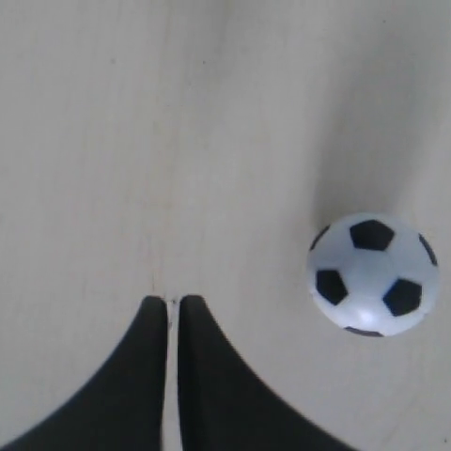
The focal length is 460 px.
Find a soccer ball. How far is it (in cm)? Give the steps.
Position in the image: (373, 272)
Endpoints: (373, 214), (373, 335)
Size in the image = 335 − 214 = 121 px
Real size ≈ 3.3 cm
Distance from the camera = focal length × real size / size in the image = 460 × 3.3 / 121 = 12.5 cm
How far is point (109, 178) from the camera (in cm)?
14.3
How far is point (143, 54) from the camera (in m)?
0.14
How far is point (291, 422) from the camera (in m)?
0.07
